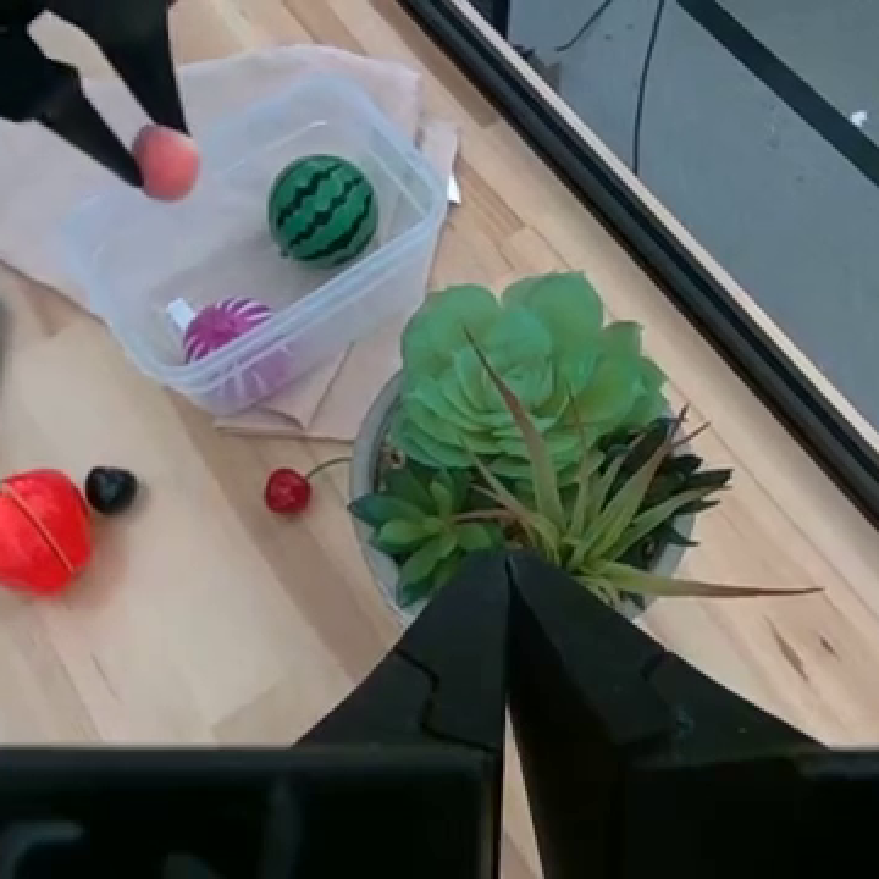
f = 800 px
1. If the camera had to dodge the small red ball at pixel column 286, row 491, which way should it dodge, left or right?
right
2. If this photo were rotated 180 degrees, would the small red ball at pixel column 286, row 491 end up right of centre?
yes
